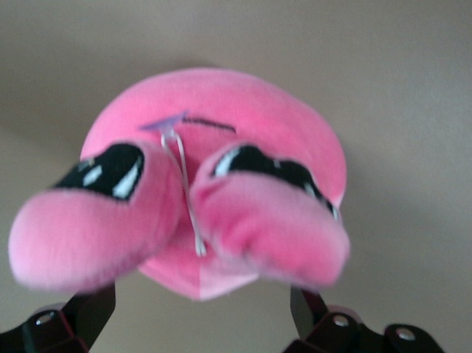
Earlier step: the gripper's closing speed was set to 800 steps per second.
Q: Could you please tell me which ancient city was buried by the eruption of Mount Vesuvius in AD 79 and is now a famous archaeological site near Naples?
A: Pompeii
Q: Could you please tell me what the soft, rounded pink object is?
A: A plush toy
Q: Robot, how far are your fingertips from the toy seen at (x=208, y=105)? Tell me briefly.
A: roughly 9.2 centimetres
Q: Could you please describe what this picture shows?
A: A pink plush toy with black-and-white patches and a thin white string is seen in front of a plain greyish background, with dark gripper parts at the bottom edge.
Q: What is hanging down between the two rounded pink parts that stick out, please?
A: A thin white string
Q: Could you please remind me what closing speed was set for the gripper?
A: 800 steps per second
